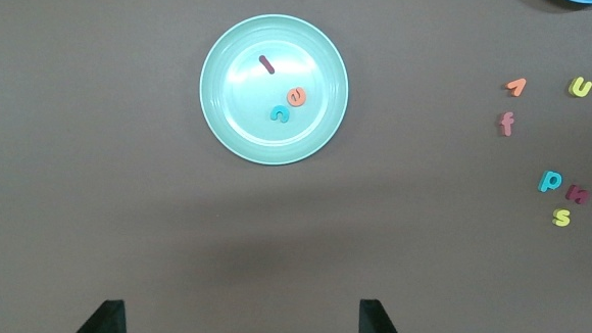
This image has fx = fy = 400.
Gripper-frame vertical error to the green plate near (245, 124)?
0.076 m up.
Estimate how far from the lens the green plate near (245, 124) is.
0.547 m.
